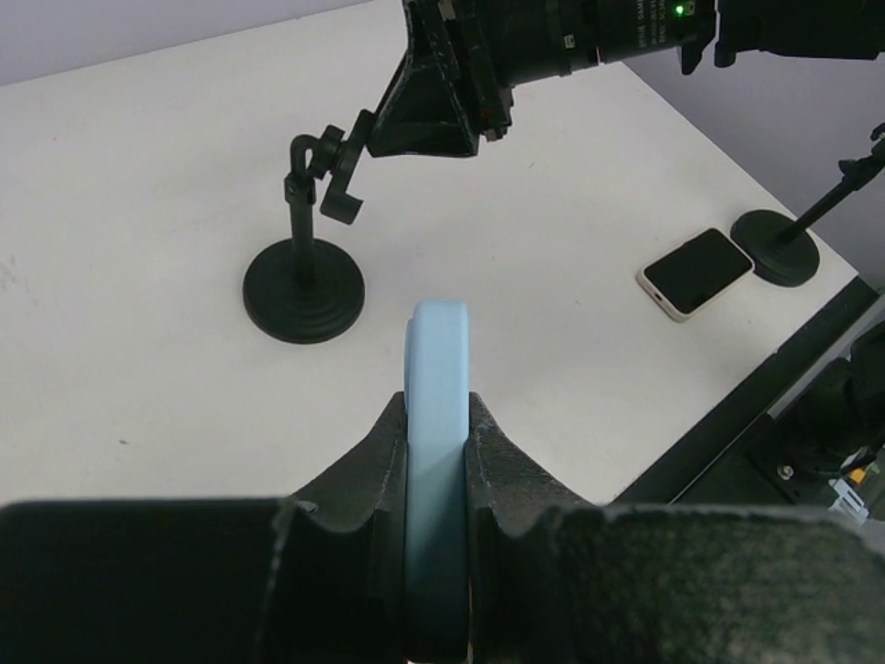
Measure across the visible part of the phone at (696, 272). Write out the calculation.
True size ≈ 7.2 cm
Opposite edges: (678, 248), (715, 298)
Size in the image = √((715 - 678)² + (298 - 248)²) = 62 px
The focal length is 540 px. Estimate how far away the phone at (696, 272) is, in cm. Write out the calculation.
Distance from the camera = focal length · true size / size in the image = 540 · 7.2 / 62 = 62.7 cm
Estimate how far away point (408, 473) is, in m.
0.101
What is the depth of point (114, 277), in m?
0.487
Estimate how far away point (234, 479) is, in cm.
42.6
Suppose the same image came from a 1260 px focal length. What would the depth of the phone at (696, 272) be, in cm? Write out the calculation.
Distance from the camera = focal length · true size / size in the image = 1260 · 7.2 / 62 = 146.3 cm
